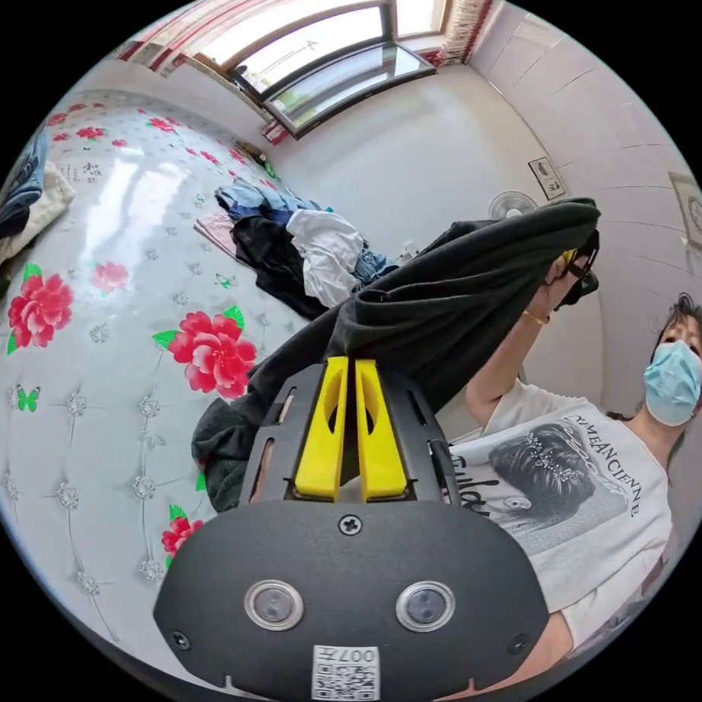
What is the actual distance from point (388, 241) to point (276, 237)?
1.525m

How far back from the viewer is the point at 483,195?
1.492 metres

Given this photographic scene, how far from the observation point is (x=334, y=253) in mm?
892

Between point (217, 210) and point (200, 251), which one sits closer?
point (200, 251)

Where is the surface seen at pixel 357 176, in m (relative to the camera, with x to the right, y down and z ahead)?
(0.056, -1.680, 1.689)

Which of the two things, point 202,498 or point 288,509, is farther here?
point 202,498

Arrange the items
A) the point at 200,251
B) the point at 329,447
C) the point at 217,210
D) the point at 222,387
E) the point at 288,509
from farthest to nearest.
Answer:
the point at 217,210 → the point at 200,251 → the point at 222,387 → the point at 329,447 → the point at 288,509

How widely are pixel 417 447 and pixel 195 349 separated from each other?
1.516 ft

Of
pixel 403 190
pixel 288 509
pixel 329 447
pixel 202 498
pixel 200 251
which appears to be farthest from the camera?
pixel 403 190

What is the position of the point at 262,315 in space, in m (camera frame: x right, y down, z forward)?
(-0.276, -0.113, 0.634)

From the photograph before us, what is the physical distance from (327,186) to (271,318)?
1893 mm

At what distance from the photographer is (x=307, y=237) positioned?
2.935ft

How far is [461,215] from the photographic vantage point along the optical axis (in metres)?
1.681

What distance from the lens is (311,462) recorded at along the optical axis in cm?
6.6

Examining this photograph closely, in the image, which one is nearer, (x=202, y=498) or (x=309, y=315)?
(x=202, y=498)

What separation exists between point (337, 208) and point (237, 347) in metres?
2.001

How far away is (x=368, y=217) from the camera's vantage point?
189.1 centimetres

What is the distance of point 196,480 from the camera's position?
0.255 metres

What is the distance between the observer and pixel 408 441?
0.242 ft

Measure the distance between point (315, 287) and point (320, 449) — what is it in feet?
2.858

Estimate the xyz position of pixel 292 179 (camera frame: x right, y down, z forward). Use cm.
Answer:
(-61.4, -177.7, 177.5)

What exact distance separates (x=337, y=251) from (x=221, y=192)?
0.626m

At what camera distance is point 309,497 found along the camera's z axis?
59 mm
